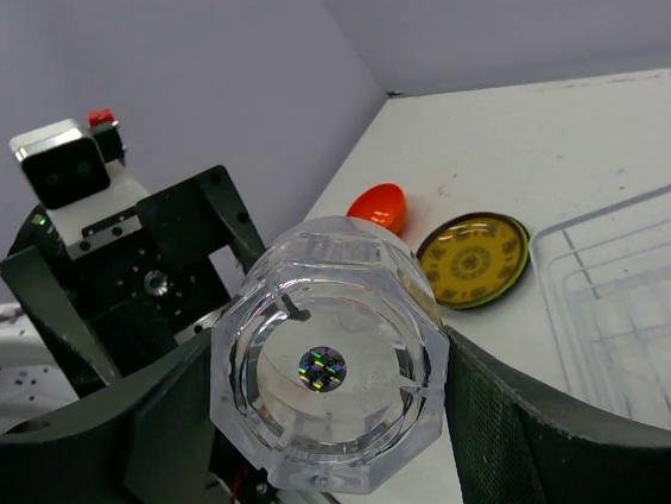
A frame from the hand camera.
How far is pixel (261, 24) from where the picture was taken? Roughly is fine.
Measured from the camera, pixel (261, 24) is 0.88 m away.
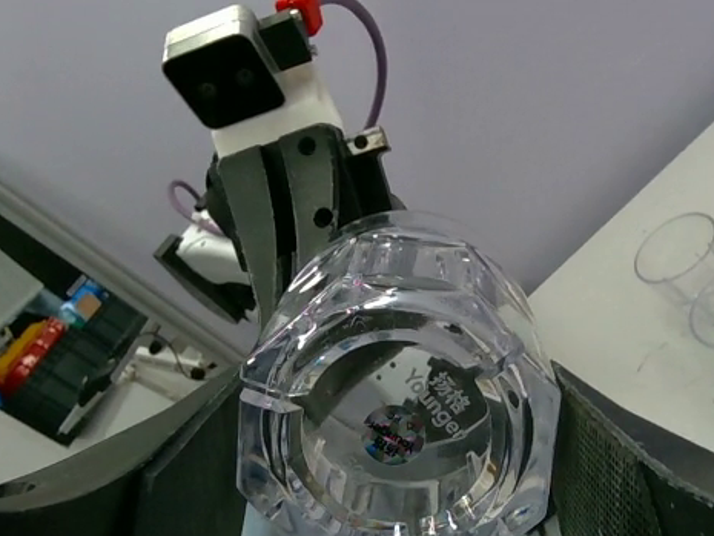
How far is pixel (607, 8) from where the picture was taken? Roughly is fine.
Measured from the camera, pixel (607, 8) is 0.74 m away.
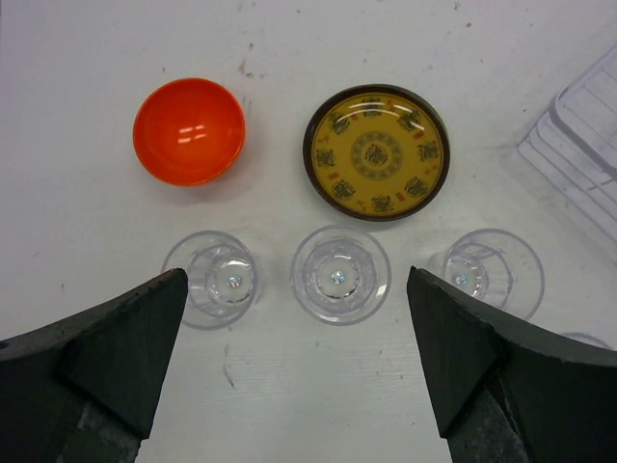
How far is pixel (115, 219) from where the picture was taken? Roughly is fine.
Measured from the camera, pixel (115, 219) is 0.42 m away.
